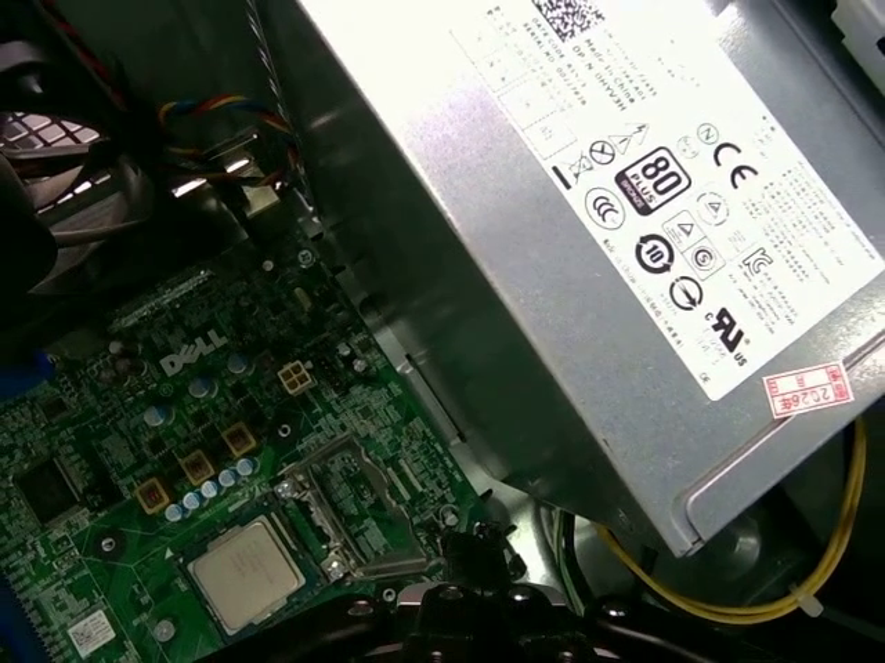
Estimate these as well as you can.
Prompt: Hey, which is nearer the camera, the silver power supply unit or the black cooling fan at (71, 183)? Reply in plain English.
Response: It looks like the silver power supply unit is nearer.

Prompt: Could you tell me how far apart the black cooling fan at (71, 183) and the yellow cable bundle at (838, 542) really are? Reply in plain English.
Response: It comes to 225 mm.

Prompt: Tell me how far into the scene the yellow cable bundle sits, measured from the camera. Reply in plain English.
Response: Looks like 156 mm.

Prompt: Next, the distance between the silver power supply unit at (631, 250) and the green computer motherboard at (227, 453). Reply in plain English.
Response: Around 177 mm.

